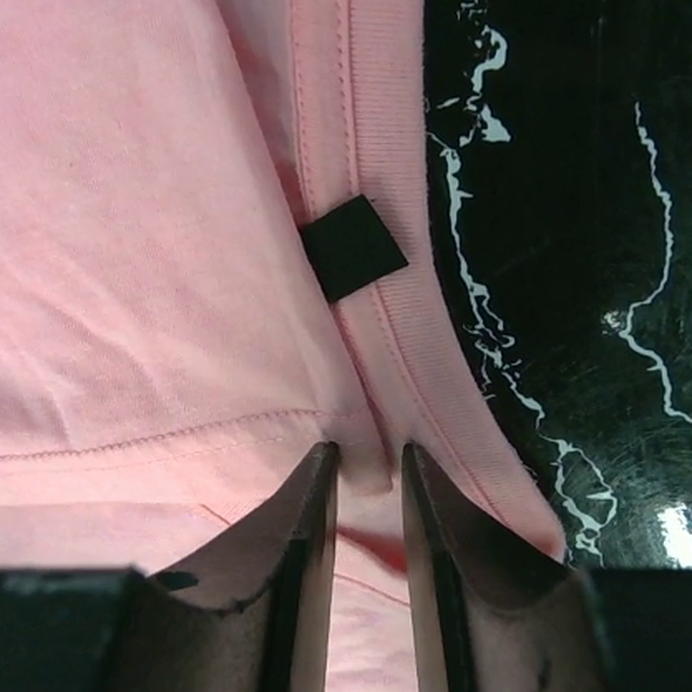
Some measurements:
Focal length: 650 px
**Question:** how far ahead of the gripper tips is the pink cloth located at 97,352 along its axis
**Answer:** That'd be 1.8 centimetres.

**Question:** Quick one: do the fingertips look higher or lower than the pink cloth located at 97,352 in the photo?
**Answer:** The fingertips are lower in the photo.

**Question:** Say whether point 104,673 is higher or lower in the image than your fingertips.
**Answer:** Point 104,673 is lower in the image.

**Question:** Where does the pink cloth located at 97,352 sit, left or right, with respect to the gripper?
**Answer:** Pretty sure it's left.

